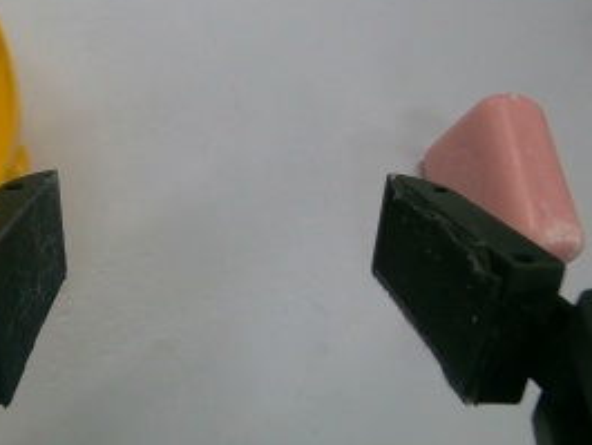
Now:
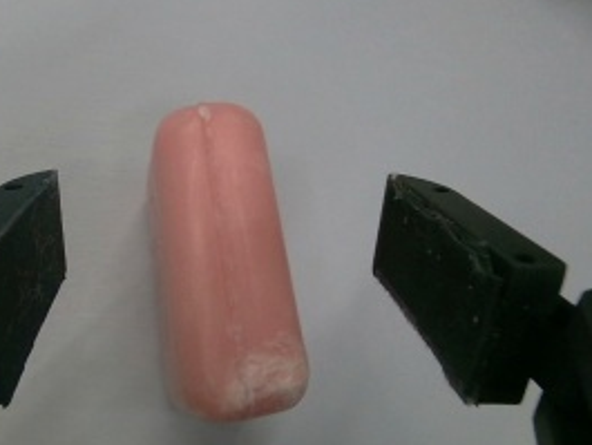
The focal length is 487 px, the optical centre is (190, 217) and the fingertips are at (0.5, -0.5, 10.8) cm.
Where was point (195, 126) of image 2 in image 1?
[505, 107]
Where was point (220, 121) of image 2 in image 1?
[520, 106]
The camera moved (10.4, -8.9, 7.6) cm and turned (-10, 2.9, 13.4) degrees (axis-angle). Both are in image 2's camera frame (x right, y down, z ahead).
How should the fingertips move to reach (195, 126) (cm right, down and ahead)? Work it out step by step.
In image 1: (505, 107)
Lens distortion: small
Corrected for the turn = (505, 107) rotated by (10, -2.9, -13.4) degrees = (447, -53)
Parallax in x = 447 - 195 = 252 px
Pixels from centre = 447 - 190 = 257 px
Depth = (focal length * move right - pixels from centre * move ahead) / parallax = (487 * 10.4 - 257 * 7.6) / 252 = (5064.8 - 1953.2) / 252 = 3111.6 / 252 = 12.3 cm
Right of the camera = (x - centre x) * depth / focal length = (195 - 190) * 12.3 / 487 = 0.1 cm
Down from the camera = (y - centre y) * depth / focal length = (126 - 217) * 12.3 / 487 = -2.3 cm
Offset = (right, down, depth) - fingertips = (0.1, -2.3, 12.3) - (0.5, -0.5, 10.8) = (-0.4, -1.8, 1.5) cm
Between the fingers? no
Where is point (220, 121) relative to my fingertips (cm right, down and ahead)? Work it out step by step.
In image 1: (520, 106)
Lens distortion: small
Corrected for the turn = (520, 106) rotated by (10, -2.9, -13.4) degrees = (461, -58)
Parallax in x = 461 - 220 = 241 px
Pixels from centre = 461 - 190 = 271 px
Depth = (focal length * move right - pixels from centre * move ahead) / parallax = (487 * 10.4 - 271 * 7.6) / 241 = (5064.8 - 2059.6) / 241 = 3005.2 / 241 = 12.5 cm
Right of the camera = (x - centre x) * depth / focal length = (220 - 190) * 12.5 / 487 = 0.8 cm
Down from the camera = (y - centre y) * depth / focal length = (121 - 217) * 12.5 / 487 = -2.5 cm
Offset = (right, down, depth) - fingertips = (0.8, -2.5, 12.5) - (0.5, -0.5, 10.8) = (0.3, -2.0, 1.7) cm
Between the fingers? no
